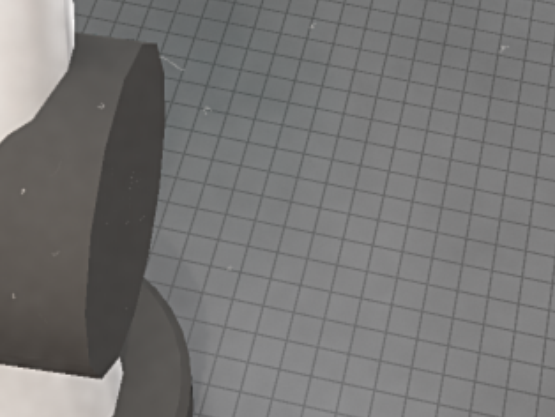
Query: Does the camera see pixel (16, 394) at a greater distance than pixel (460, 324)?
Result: No.
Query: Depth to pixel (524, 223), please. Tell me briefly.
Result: Close to 61.1 cm.
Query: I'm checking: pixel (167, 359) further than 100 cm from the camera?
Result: No.
